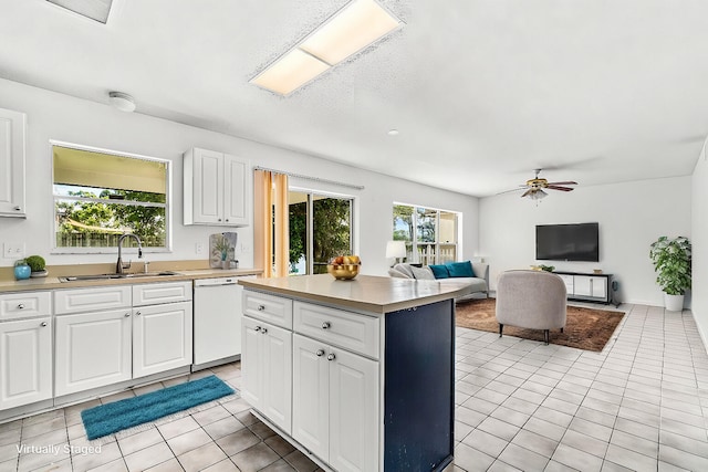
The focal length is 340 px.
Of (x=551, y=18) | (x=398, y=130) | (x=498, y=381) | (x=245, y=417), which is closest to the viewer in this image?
(x=551, y=18)

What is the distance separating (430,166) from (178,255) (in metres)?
3.81

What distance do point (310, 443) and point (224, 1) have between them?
93.7 inches

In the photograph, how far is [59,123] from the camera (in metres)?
2.87

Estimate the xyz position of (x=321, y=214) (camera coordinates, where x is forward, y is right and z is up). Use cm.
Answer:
(527, -51, 33)

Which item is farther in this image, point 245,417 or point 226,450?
point 245,417

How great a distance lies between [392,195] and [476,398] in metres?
4.07

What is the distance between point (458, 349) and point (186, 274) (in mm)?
3003

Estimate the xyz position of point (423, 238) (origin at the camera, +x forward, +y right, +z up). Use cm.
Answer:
(748, 152, -5)

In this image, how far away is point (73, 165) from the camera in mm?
3047

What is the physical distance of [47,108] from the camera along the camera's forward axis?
281 cm

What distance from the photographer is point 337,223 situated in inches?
217

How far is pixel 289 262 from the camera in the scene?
4590 millimetres

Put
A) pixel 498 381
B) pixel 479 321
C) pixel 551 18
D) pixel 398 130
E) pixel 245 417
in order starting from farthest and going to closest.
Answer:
pixel 479 321 > pixel 398 130 > pixel 498 381 > pixel 245 417 > pixel 551 18

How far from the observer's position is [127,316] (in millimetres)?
2746

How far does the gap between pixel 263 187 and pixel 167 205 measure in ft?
3.62

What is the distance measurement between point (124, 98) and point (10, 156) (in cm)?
89

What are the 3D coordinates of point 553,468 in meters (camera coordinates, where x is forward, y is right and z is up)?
(1.87, 1.10, -1.28)

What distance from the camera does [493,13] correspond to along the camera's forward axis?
1.86 metres

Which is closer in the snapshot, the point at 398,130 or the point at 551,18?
the point at 551,18

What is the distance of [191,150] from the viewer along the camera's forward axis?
3.39 metres

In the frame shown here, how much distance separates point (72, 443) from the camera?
82.0 inches

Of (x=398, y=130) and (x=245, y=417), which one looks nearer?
(x=245, y=417)
